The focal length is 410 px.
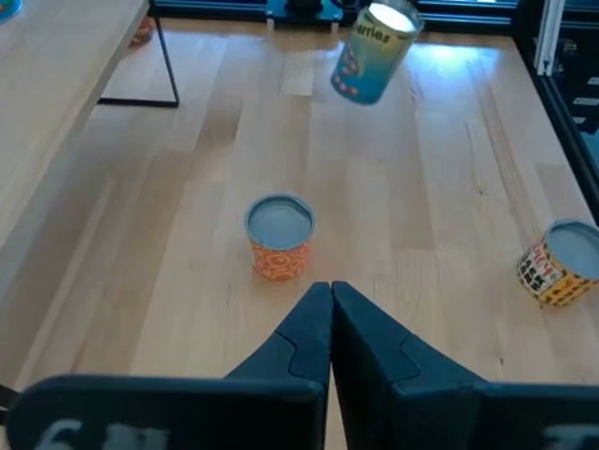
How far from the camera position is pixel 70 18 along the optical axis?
39.7 centimetres

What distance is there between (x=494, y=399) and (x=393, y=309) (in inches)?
14.60

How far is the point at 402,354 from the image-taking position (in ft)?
0.218

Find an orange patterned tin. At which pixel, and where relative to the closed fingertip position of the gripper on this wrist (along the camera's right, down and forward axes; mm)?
(280,235), offset (-26, -10, 265)

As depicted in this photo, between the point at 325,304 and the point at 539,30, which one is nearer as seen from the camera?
the point at 325,304

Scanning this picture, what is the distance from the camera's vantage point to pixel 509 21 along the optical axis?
0.681m

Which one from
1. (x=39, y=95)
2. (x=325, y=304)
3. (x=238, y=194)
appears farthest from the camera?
(x=238, y=194)

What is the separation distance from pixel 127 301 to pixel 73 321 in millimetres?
51

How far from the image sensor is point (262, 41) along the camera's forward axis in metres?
0.654

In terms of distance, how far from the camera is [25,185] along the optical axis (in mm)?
271

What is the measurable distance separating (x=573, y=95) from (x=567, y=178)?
0.363m

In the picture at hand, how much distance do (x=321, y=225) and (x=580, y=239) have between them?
250 mm

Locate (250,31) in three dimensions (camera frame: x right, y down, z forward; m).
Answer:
(-0.082, -0.321, 0.670)

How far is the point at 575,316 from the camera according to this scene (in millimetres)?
396

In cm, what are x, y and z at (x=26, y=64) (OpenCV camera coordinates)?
(-24.2, -14.2, 35.0)

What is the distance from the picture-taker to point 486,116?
0.565 m

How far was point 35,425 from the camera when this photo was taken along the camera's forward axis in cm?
3.6

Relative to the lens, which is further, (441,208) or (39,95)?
(441,208)
